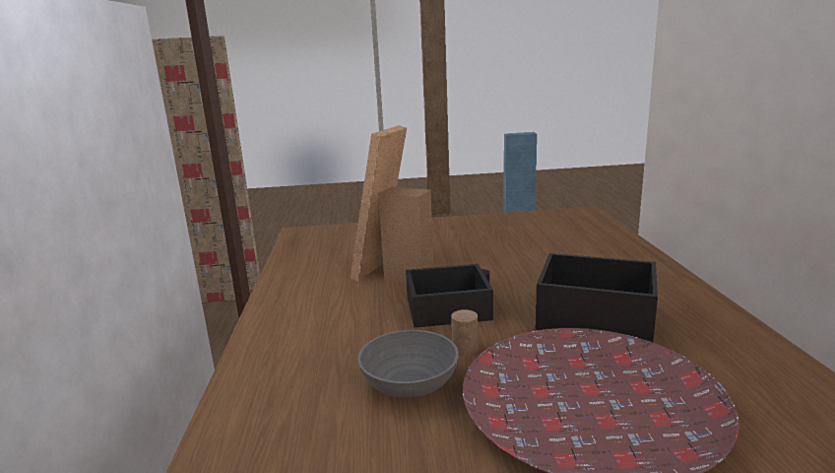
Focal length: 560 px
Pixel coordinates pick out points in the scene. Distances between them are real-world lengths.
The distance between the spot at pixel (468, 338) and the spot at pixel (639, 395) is 7.9 inches.
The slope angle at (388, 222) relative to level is 90 deg.
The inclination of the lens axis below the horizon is 19 deg.
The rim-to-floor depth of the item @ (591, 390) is 0.6 inches.
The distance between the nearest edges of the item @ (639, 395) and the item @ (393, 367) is 0.5 inches.
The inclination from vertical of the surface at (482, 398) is 71 deg.
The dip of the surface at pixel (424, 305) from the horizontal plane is 90 deg.
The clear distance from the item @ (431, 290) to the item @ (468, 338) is 2.0 inches.
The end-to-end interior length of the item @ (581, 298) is 5.2 inches.
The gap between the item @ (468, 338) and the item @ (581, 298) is 3.3 inches.
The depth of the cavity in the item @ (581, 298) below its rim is 2.6 inches.
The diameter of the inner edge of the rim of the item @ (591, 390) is 10.4 inches.
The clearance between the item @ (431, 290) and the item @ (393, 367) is 3.0 inches.
